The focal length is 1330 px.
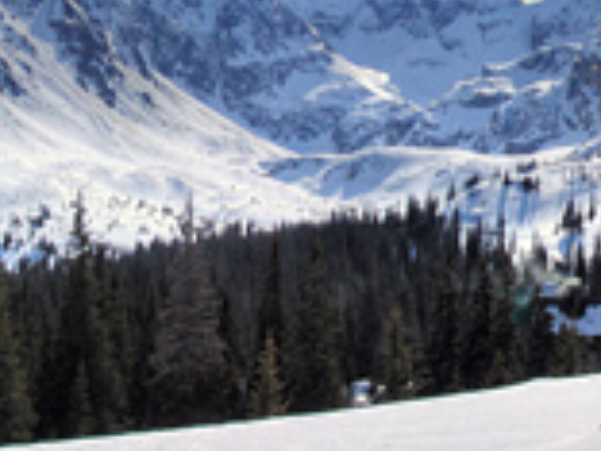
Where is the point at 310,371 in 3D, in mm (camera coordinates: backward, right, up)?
(-61902, 992, -6529)

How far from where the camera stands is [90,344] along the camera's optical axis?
61.4 meters

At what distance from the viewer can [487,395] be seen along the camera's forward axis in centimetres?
1394

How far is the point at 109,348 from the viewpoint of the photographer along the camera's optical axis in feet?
200

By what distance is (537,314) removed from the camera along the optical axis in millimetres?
76100

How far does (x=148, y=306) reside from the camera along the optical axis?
72.6 metres

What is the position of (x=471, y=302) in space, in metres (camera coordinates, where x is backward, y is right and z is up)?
(-66.73, 8.96, -3.87)

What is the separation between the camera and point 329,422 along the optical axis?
12.5 m

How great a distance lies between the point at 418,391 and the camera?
208 ft

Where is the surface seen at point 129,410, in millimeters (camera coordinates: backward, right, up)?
(-61314, -6635, -7852)

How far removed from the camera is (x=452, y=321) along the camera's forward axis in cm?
6614

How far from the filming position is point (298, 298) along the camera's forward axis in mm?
67800
